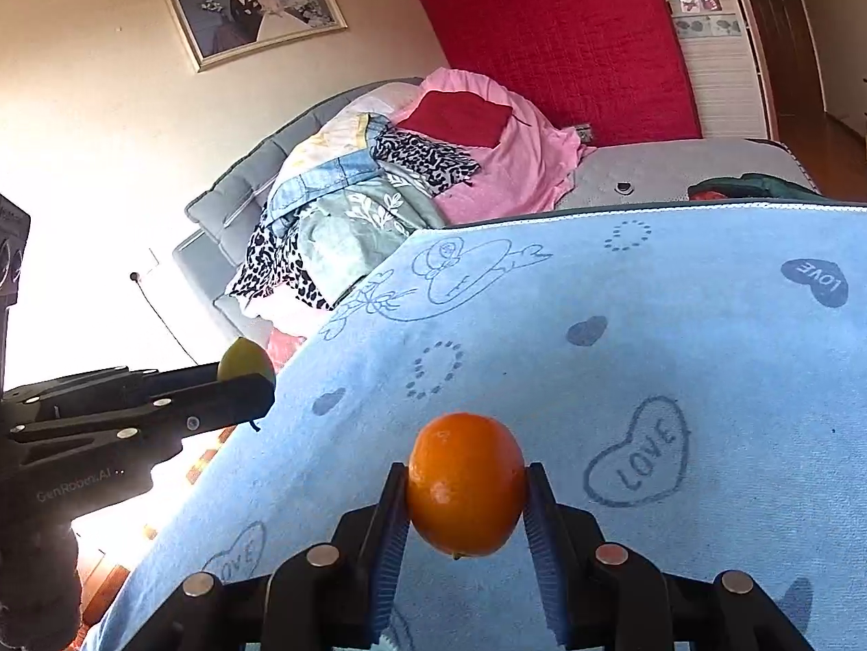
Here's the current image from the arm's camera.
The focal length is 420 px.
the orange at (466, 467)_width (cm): 3.1
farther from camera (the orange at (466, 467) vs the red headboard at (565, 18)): red headboard
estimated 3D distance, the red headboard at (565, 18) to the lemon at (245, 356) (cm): 319.7
